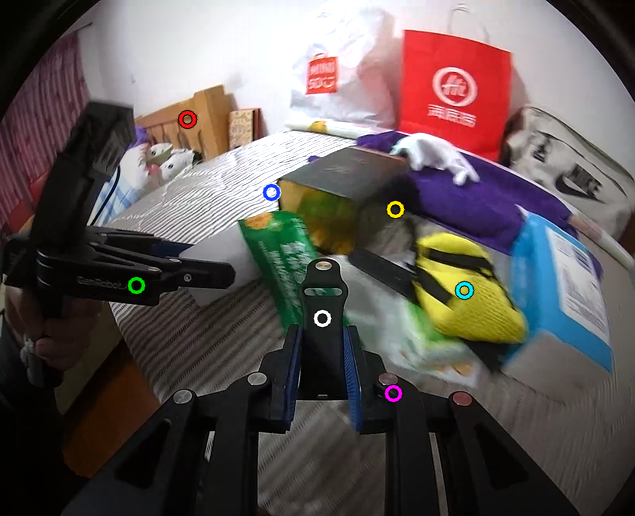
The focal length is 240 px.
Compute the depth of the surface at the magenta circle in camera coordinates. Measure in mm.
~69 mm.
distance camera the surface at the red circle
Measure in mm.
~872 mm.
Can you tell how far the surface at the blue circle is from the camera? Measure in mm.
~303 mm.
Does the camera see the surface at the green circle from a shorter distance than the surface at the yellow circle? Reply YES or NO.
YES.
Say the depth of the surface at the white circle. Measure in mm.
~119 mm.
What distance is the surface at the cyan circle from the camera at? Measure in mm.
~110 mm.
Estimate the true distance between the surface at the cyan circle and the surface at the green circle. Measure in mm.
~167 mm.
